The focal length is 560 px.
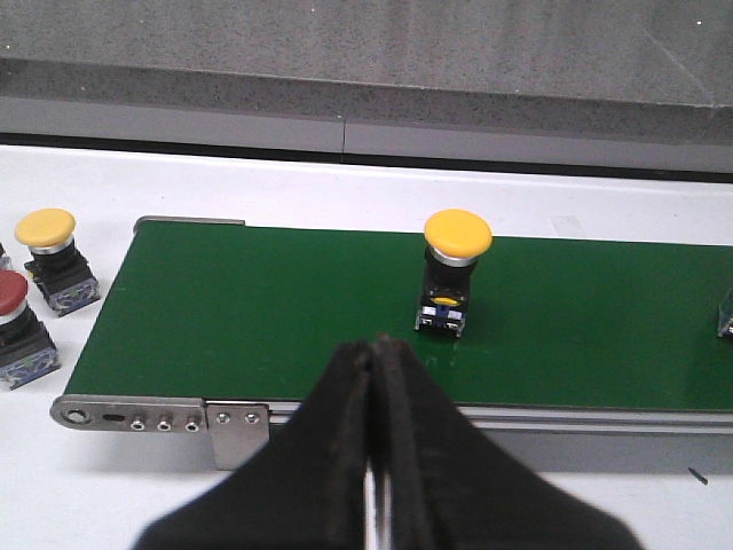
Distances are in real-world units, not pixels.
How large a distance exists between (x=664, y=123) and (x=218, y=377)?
509 millimetres

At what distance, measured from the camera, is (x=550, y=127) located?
584 millimetres

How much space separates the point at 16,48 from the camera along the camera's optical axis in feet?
1.784

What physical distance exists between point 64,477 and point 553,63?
584 millimetres

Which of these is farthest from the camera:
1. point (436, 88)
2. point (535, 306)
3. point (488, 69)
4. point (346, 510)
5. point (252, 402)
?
point (488, 69)

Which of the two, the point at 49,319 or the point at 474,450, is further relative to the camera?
the point at 49,319

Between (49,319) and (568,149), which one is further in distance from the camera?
(568,149)

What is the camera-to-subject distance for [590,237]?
54.8 cm

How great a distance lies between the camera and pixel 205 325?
34.5 cm

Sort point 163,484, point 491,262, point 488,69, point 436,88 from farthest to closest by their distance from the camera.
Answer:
point 488,69, point 436,88, point 491,262, point 163,484

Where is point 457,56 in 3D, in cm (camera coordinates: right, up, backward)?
(9.8, 20.9, -61.2)

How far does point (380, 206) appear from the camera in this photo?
0.560 metres

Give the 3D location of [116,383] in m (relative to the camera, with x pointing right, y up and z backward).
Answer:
(-0.137, -0.073, -0.309)

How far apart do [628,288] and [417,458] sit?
37.0cm

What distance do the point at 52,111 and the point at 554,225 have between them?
0.519 meters

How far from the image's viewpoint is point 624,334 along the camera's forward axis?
364mm

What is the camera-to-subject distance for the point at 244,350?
0.333 m

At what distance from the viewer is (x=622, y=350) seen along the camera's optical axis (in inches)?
13.93

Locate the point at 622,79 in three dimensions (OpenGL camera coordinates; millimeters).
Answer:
(269, 179, -598)

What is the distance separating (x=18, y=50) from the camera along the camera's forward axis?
54.0 cm

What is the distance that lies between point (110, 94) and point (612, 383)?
513 millimetres

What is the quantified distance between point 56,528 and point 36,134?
43.1 cm

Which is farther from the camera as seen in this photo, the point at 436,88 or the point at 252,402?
the point at 436,88
